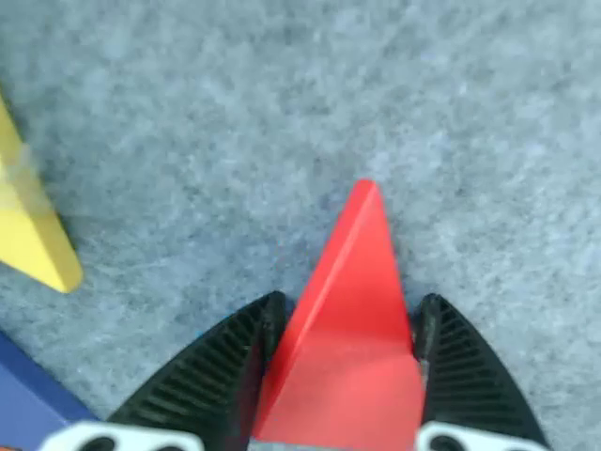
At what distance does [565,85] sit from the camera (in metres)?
0.090

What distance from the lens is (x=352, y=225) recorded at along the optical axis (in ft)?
0.310

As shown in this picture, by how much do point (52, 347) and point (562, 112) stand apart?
0.147 m

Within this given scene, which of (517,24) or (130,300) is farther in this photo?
(130,300)

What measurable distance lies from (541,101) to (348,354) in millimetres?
73

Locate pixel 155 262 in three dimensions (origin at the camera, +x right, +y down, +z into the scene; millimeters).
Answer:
(-41, 10, 111)

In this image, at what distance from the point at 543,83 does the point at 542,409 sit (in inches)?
3.95

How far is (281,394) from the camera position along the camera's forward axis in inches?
4.19

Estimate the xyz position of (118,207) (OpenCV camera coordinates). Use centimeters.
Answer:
(-4.7, -0.5, 10.4)

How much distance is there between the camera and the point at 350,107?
9.3 cm

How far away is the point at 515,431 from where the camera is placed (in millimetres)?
77

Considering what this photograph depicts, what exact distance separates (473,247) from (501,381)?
0.034m

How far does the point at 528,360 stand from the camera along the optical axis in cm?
12.4

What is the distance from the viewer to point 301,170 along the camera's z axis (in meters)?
0.099

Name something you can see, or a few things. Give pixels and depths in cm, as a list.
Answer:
- red triangle [353,328]: 10.4 cm

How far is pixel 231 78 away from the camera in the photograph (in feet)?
0.297
